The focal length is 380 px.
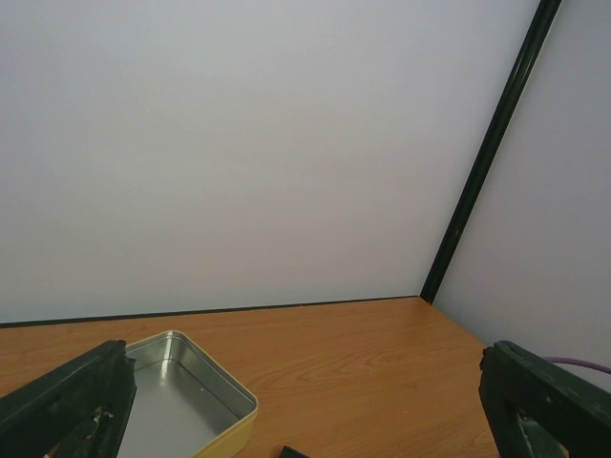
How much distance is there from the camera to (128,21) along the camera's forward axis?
1.599 feet

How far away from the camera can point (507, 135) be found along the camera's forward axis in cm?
91.0

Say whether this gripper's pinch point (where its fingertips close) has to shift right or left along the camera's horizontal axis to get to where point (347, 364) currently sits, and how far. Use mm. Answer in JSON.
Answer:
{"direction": "right", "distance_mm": 77}

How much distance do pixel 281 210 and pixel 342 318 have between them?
0.27m

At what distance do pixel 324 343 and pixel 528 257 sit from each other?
0.53 meters

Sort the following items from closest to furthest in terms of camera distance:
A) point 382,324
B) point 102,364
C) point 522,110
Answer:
point 102,364, point 382,324, point 522,110

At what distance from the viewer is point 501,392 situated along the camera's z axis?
0.293 ft

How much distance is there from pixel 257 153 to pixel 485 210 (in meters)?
0.62

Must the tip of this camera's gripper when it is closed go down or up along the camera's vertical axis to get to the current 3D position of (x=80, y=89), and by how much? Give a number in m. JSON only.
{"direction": "up", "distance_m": 0.223}

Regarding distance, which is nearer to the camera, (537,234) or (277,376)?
(277,376)

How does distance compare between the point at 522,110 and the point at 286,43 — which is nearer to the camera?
the point at 286,43

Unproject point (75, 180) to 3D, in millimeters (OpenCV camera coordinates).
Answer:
(-328, -71, 537)

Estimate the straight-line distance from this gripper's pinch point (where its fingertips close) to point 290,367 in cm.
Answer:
55.3

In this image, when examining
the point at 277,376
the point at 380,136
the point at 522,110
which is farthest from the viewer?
the point at 522,110

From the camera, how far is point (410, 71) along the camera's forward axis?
739 millimetres

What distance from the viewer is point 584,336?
0.75 m

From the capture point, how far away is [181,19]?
516 millimetres

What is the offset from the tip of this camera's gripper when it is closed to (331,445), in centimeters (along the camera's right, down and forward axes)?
(3.7, 24.9, 39.4)

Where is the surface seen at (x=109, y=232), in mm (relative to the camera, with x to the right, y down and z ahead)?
(-307, 4, 590)

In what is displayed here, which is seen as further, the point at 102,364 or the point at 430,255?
the point at 430,255

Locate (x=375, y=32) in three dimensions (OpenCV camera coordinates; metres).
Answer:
(0.132, -0.354, 0.666)

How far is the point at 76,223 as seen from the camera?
0.56 meters

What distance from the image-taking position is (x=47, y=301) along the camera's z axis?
58.8 centimetres

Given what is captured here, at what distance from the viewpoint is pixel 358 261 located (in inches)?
35.34

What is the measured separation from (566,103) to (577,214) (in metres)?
0.24

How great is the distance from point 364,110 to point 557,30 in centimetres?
50.8

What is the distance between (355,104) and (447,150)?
305mm
